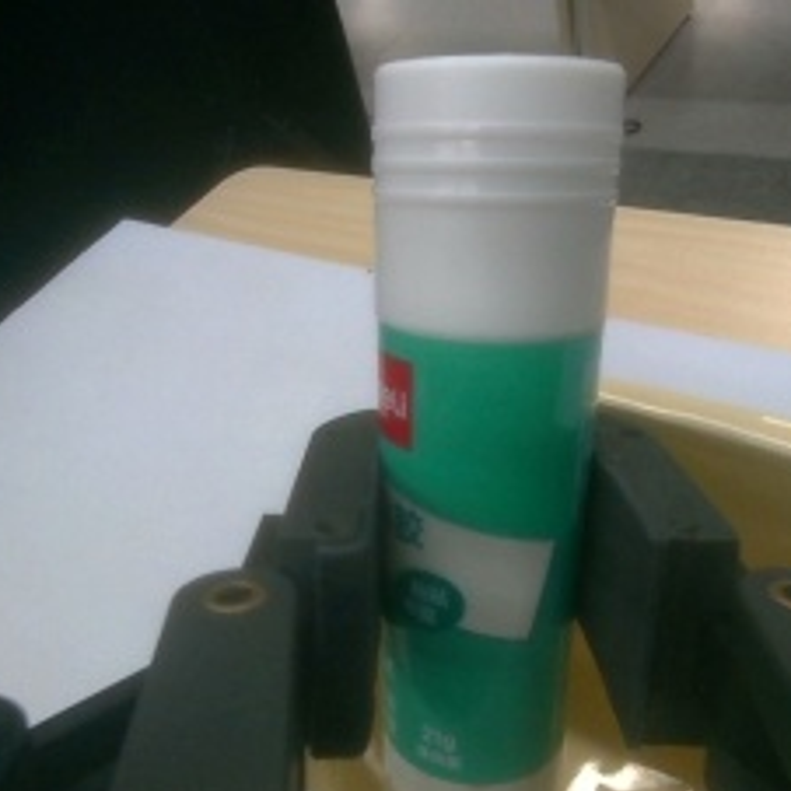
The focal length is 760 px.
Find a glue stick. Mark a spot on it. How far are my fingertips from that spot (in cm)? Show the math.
Where the fingertips would meet: pixel (468, 464), depth ≈ 11.2 cm
Glue stick: pixel (495, 124), depth ≈ 7.1 cm
Ahead = object depth − fingertip depth = 7.1 − 11.2 = -4.1 cm
Right of the fingertips ≈ -0.1 cm
Down from the fingertips ≈ -3.4 cm
Total distance = √(ahead² + right² + down²) = √((-4.1)² + (-0.1)² + (-3.4)²) = 5.3 cm
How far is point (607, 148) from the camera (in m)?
0.076
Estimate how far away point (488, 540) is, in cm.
8.3
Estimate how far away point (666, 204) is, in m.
1.448
